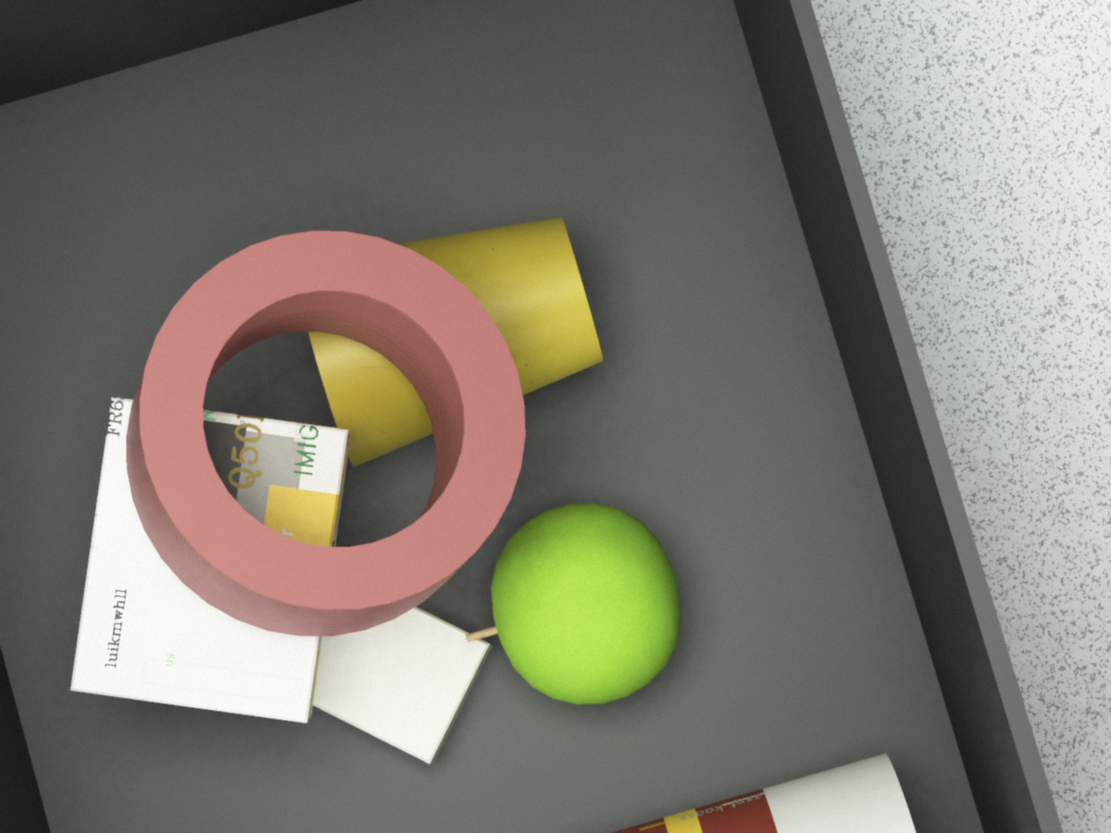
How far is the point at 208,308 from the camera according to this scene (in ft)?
3.093

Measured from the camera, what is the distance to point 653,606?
3.306 feet

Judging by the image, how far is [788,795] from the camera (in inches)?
39.78

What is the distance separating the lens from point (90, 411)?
1.074 m

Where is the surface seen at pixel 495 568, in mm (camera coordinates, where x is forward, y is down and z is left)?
(1027, 48, 19)

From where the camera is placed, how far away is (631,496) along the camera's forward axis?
3.498ft

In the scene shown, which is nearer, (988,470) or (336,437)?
(336,437)

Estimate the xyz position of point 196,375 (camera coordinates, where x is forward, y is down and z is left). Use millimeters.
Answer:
(938, -12, 103)

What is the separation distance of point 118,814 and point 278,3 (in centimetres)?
26.7

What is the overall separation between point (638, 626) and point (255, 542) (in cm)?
13.6

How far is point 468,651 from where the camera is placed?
3.420 ft

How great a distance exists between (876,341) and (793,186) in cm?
12.6

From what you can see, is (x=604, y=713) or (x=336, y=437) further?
(x=604, y=713)

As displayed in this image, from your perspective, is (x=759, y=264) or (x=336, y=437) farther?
(x=759, y=264)

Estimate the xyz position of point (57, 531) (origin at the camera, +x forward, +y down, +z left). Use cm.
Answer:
(107.0, 3.8, 16.2)

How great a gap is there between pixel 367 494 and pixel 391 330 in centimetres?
10.7

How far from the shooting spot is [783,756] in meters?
1.056

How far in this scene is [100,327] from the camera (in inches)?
42.41

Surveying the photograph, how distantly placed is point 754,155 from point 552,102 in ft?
0.226

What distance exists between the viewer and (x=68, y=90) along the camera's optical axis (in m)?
1.086
